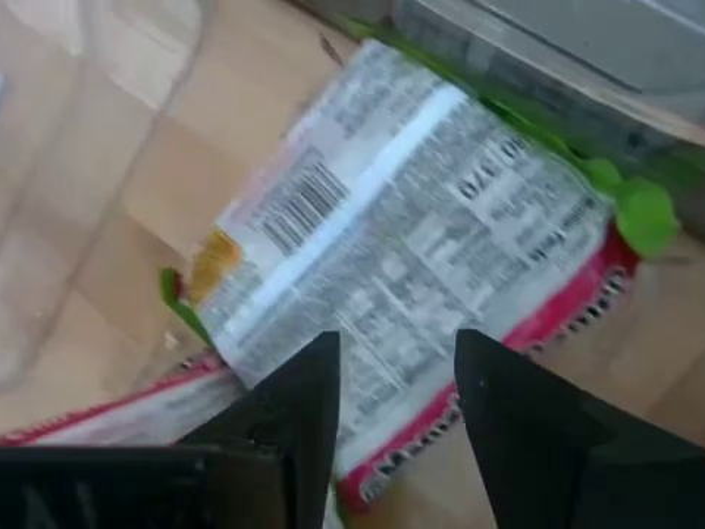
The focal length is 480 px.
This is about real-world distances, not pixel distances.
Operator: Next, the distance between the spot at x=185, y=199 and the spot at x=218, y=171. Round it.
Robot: ~0.02 meters.
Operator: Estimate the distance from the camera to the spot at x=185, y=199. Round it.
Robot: ~0.20 meters.
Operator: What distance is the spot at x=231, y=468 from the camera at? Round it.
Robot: ~0.04 meters.
